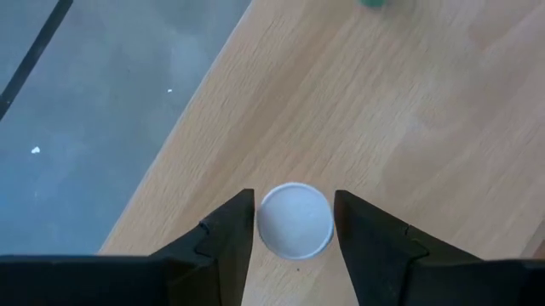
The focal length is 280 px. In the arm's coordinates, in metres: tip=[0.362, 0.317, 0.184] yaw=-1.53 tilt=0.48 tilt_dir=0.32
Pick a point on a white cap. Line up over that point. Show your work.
White cap: at (294, 212)
Where the gripper would land: (299, 203)
Offset right in the image ≈ -0.001 m
Offset up in the image ≈ -0.002 m
Image right, in the arm's axes = (cos(yaw), sin(yaw)) = (cos(-1.53), sin(-1.53)) = (0.041, -0.999)
Image up, in the arm's axes = (-sin(yaw), cos(yaw)) = (0.999, 0.041)
Move = offset right × image right + offset up × image up = -0.001 × (0.041, -0.999) + (-0.002) × (0.999, 0.041) = (-0.002, 0.001) m
Goal = tip + move = (0.362, 0.317) + (-0.002, 0.001) = (0.360, 0.318) m
Distance to move = √((-0.002)² + 0.001²) = 0.002 m
Lined up before moving (within 0.02 m)? 0.002 < 0.02, so yes
